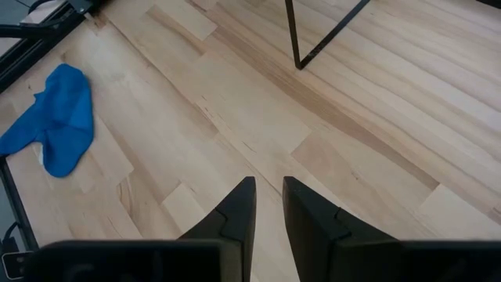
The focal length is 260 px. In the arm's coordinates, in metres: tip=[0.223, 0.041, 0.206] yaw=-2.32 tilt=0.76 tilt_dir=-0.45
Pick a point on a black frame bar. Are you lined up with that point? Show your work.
Black frame bar: at (301, 63)
Going straight down, the gripper lands at: (308, 221)
Offset right in the image ≈ 0.007 m (measured parallel to the ground, though from here the point appears left of the landing spot)
Offset up in the image ≈ 0.236 m
Image right, in the arm's axes = (cos(yaw), sin(yaw)) = (cos(-2.32), sin(-2.32)) = (-0.681, -0.732)
Image up, in the arm's axes = (-sin(yaw), cos(yaw)) = (0.732, -0.681)
Move = offset right × image right + offset up × image up = 0.007 × (-0.681, -0.732) + 0.236 × (0.732, -0.681) = (0.168, -0.166) m
Goal = tip + move = (0.223, 0.041) + (0.168, -0.166) = (0.391, -0.125) m
Length of the move = √(0.168² + (-0.166)²) = 0.236 m
Lined up (within 0.02 m)? 0.236 ≥ 0.02, so no
